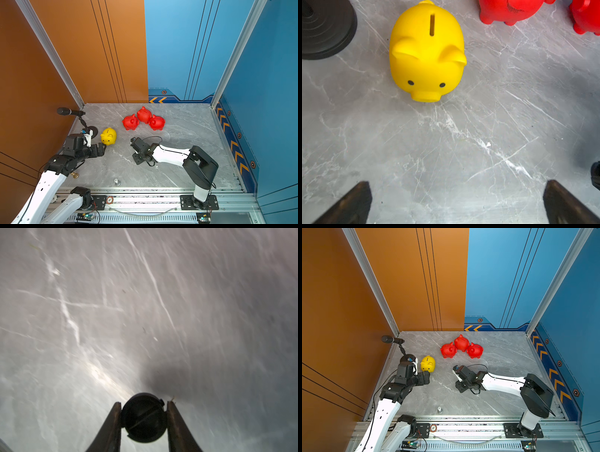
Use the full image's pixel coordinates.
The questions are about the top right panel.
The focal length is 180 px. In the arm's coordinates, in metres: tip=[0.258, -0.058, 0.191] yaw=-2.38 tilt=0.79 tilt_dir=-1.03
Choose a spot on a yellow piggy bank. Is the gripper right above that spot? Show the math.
Yellow piggy bank: at (427, 52)
Going straight down, the gripper lands at: (432, 163)
Gap right in the picture ≈ -0.019 m
Gap up in the picture ≈ 0.112 m
Picture right, in the arm's axes = (cos(yaw), sin(yaw)) = (cos(-2.38), sin(-2.38)) = (-0.724, -0.690)
Picture up, in the arm's axes = (-sin(yaw), cos(yaw)) = (0.690, -0.724)
Move = gap right · picture right + gap up · picture up = -0.019 · (-0.724, -0.690) + 0.112 · (0.690, -0.724) = (0.091, -0.068) m
Target = tip + move = (0.258, -0.058) + (0.091, -0.068) = (0.349, -0.126) m
Distance to move = √(0.091² + (-0.068)²) = 0.114 m
Lined up (within 0.02 m)? 0.114 ≥ 0.02, so no
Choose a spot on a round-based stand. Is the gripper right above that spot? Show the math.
Round-based stand: at (312, 21)
Going straight down, the gripper lands at: (432, 163)
Gap right in the picture ≈ -0.178 m
Gap up in the picture ≈ 0.180 m
Picture right, in the arm's axes = (cos(yaw), sin(yaw)) = (cos(-2.38), sin(-2.38)) = (-0.724, -0.690)
Picture up, in the arm's axes = (-sin(yaw), cos(yaw)) = (0.690, -0.724)
Move = gap right · picture right + gap up · picture up = -0.178 · (-0.724, -0.690) + 0.180 · (0.690, -0.724) = (0.253, -0.008) m
Target = tip + move = (0.258, -0.058) + (0.253, -0.008) = (0.511, -0.066) m
Distance to move = √(0.253² + (-0.008)²) = 0.253 m
Lined up (within 0.02 m)? 0.253 ≥ 0.02, so no
